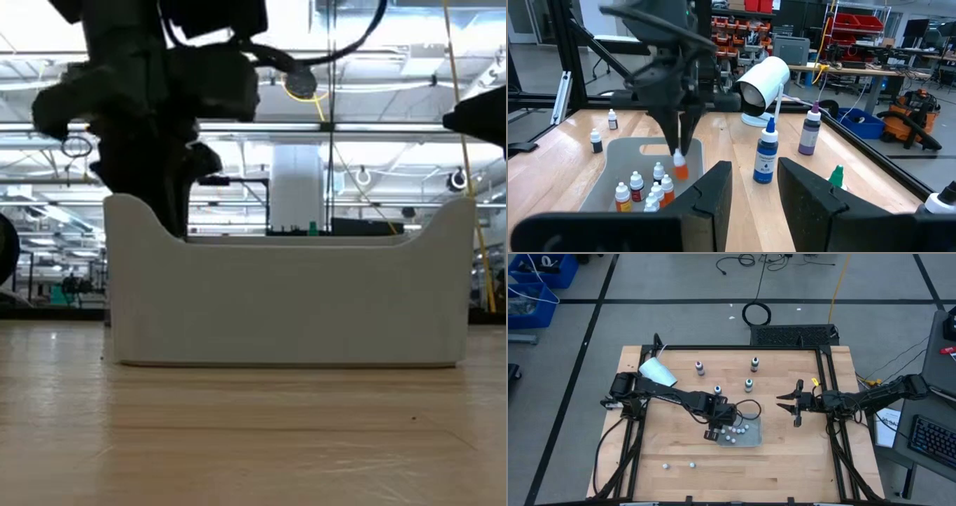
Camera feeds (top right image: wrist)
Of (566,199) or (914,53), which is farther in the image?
(914,53)

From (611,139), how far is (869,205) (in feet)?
1.672

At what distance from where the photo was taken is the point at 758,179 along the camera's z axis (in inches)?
15.01

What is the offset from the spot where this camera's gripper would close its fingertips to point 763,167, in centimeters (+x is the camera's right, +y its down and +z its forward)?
(3.8, 4.7, 26.2)

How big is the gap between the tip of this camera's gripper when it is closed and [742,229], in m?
0.214

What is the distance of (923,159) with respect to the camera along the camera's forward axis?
203.7 centimetres

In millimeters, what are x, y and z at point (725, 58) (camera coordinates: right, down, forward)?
(-72, -617, 2044)

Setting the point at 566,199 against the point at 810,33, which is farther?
the point at 810,33

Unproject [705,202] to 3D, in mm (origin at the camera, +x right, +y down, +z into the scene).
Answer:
(-8, 21, 63)

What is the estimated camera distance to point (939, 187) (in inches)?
65.18

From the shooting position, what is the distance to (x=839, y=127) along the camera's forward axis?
1.953 feet

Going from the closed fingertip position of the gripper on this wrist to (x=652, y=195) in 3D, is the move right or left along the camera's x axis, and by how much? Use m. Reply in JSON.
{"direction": "left", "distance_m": 0.116}

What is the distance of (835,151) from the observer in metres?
0.499

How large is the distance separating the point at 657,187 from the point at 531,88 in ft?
10.915

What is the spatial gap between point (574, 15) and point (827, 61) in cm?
227.6

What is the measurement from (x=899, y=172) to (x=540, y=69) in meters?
4.479

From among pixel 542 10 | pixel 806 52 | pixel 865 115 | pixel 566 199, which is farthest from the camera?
pixel 542 10

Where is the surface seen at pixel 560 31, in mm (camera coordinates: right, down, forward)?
(-412, -226, 534)

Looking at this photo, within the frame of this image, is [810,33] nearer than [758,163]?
No

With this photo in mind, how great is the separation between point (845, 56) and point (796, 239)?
3666mm

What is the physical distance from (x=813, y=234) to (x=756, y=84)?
466 mm

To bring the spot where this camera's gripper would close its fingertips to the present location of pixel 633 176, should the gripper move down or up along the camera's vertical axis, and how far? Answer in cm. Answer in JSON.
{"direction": "down", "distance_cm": 4.9}

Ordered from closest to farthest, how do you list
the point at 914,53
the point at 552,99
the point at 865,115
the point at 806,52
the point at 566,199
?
the point at 566,199 < the point at 552,99 < the point at 806,52 < the point at 865,115 < the point at 914,53

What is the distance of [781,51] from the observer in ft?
6.622

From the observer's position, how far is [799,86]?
3522mm

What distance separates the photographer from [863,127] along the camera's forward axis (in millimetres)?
2295

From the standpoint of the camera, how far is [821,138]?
0.554 meters
